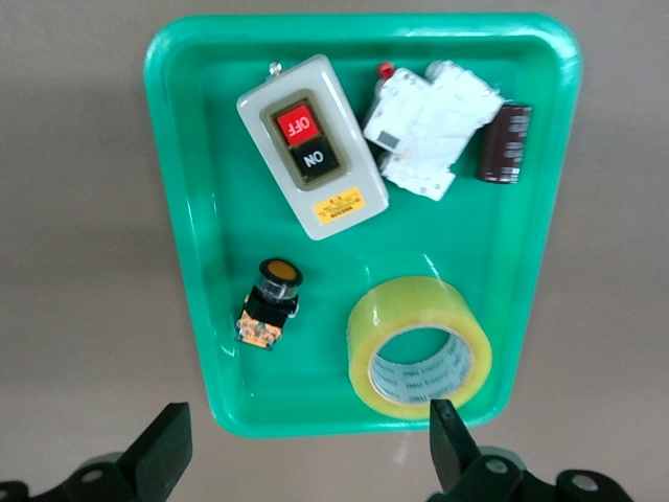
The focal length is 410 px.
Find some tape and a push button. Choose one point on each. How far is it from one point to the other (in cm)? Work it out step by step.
Tape: pixel (402, 305), depth ≈ 30.2 cm
Push button: pixel (315, 157), depth ≈ 23.4 cm
Offset across the image ≈ 11.3 cm
Depth offset = 30.2 − 23.4 = 6.8 cm
Straight-line distance = √(offset across the image² + depth offset²) = √(11.3² + 6.8²) = 13.2 cm
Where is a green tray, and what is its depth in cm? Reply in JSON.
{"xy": [479, 240], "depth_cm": 31.9}
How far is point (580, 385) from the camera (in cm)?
39.5
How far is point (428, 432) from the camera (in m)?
0.414
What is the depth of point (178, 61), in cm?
23.4
